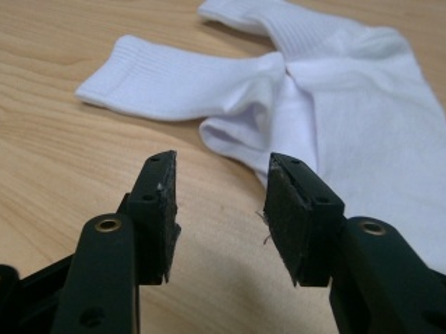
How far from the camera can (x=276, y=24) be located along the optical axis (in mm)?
206

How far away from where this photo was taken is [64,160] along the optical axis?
15.9 centimetres

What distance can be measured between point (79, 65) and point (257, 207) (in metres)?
0.162

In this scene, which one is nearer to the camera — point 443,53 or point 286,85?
point 286,85

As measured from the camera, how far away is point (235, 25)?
224 mm

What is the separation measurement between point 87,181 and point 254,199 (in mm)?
85

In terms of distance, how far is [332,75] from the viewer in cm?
19.7

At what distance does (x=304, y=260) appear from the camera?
0.076m

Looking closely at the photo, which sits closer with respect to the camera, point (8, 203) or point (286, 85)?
point (8, 203)

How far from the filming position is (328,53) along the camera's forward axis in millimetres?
210

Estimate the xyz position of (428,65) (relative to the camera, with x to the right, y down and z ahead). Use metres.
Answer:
(0.137, -0.068, 0.214)

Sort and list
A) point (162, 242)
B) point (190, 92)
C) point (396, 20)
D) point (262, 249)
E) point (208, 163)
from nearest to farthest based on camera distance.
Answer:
point (162, 242)
point (262, 249)
point (208, 163)
point (190, 92)
point (396, 20)

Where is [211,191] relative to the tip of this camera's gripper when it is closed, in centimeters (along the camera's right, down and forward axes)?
(-0.5, 0.6, 3.7)

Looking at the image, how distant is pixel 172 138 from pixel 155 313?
9.1cm

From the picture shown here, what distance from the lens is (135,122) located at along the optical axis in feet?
0.580

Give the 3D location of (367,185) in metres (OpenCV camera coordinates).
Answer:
(0.067, 0.009, 0.147)

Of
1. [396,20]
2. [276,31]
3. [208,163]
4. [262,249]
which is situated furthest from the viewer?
[396,20]

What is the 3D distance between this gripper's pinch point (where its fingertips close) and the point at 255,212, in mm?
38

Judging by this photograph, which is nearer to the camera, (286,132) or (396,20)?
(286,132)

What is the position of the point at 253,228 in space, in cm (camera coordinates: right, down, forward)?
(1.3, 2.8, 13.9)

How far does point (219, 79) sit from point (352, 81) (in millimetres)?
78

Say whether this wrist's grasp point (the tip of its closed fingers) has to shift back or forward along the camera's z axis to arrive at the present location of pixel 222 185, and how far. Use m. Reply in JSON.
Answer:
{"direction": "forward", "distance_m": 0.040}

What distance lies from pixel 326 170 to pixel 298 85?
2.65 inches

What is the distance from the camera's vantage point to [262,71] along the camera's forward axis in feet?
0.620

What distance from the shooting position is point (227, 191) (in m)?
0.150

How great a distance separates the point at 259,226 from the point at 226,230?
0.61 inches

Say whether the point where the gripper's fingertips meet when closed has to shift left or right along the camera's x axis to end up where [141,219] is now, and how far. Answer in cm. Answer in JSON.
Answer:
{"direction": "left", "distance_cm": 1.9}
